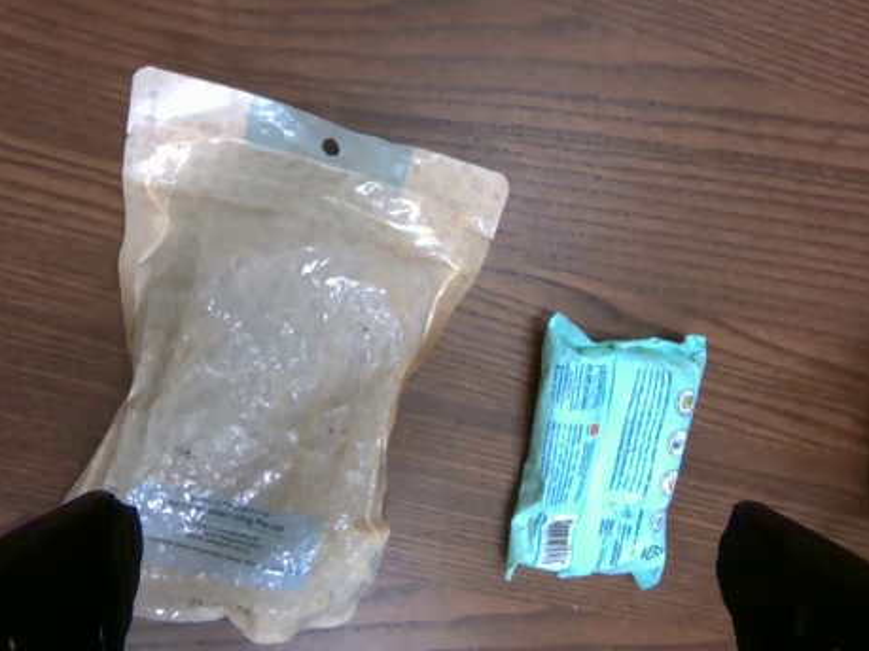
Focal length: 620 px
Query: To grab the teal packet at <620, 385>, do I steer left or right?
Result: That's right.
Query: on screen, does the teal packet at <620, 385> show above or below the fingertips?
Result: The teal packet at <620, 385> appears above the fingertips in the camera image.
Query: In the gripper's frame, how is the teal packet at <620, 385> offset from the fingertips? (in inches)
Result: Move 4 inches right, 3 inches down and 6 inches forward.
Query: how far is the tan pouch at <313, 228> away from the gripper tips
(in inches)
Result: Close to 7 inches.
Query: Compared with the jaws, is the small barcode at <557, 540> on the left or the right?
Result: Right, as far as I can tell.
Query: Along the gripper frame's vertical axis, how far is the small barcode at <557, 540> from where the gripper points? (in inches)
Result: Go 6 inches down.
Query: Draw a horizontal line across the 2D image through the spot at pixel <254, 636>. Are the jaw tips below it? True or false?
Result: False.
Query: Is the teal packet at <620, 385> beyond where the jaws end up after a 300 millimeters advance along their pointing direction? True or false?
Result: False
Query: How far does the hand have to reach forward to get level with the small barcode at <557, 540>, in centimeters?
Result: Around 14 centimeters to go.
